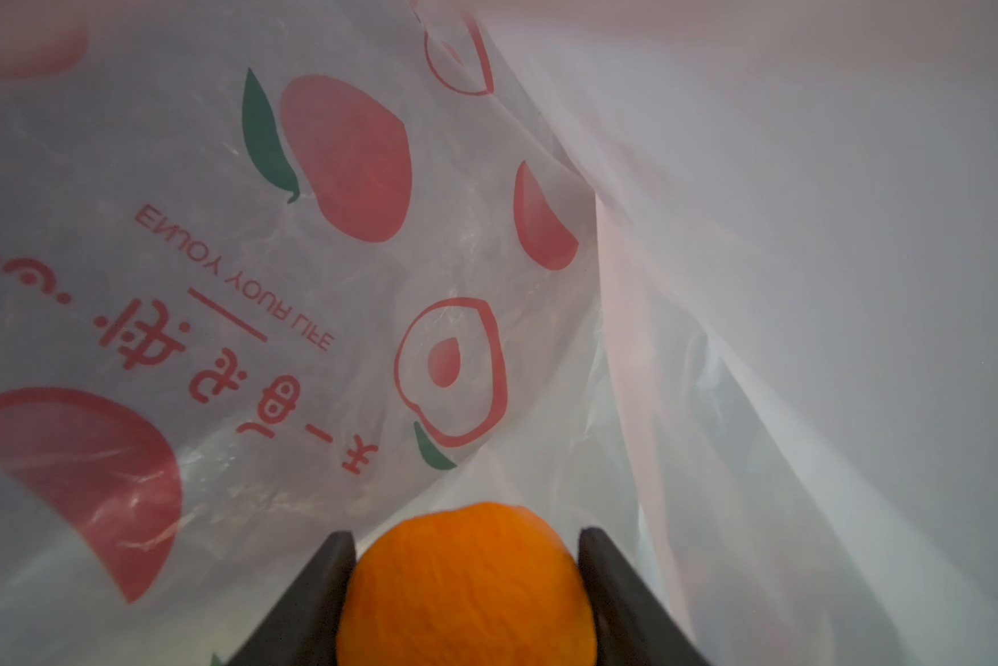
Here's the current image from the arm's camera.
(1) What lateral correction lines the TCP up with the orange tangerine at <466, 590>? Roughly is fine. Tell me briefly.
Solution: Roughly 2 millimeters right.
